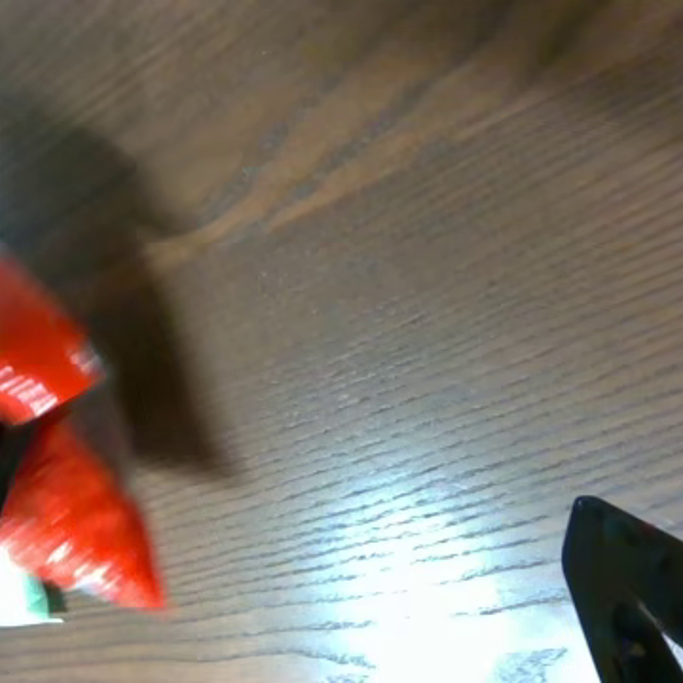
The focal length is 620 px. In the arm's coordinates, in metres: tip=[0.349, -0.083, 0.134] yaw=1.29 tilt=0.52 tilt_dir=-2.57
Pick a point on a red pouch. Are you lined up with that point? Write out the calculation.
Red pouch: pixel (71, 528)
Going straight down, the gripper lands at: (408, 399)
Offset right in the picture ≈ -0.113 m
Offset up in the picture ≈ -0.049 m
Picture right, in the arm's axes = (cos(yaw), sin(yaw)) = (cos(1.29), sin(1.29)) = (0.277, 0.961)
Picture up, in the arm's axes = (-sin(yaw), cos(yaw)) = (-0.961, 0.277)
Move = offset right × picture right + offset up × picture up = -0.113 × (0.277, 0.961) + (-0.049) × (-0.961, 0.277) = (0.016, -0.122) m
Goal = tip + move = (0.349, -0.083) + (0.016, -0.122) = (0.365, -0.205) m
Distance to move = √(0.016² + (-0.122)²) = 0.123 m
Lined up (within 0.02 m)? 0.123 ≥ 0.02, so no
